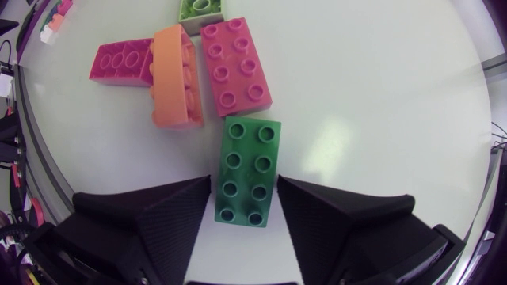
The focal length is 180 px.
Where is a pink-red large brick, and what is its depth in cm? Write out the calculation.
Pixel: (236, 65)
Endpoints: (208, 74), (259, 61)
Apparent span = √((259 − 208)² + (74 − 61)²) = 53 px
True span ≈ 3.1 cm
Depth = focal length × true span / apparent span = 180 × 3.1 / 53 = 10.5 cm
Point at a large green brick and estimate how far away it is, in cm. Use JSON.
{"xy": [248, 171], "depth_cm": 10.1}
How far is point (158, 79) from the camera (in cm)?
9.0
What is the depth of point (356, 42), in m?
0.117
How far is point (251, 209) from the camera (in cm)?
10.0
